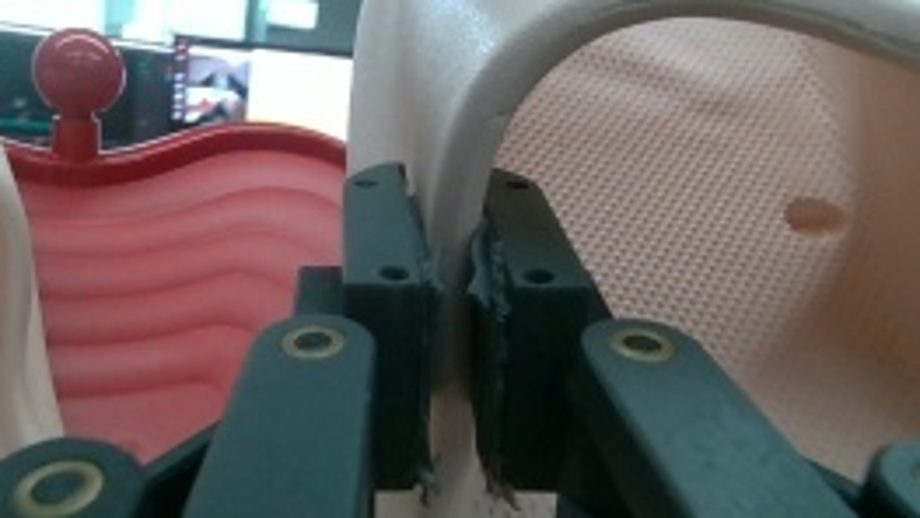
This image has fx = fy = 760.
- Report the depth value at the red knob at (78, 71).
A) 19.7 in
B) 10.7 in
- B) 10.7 in
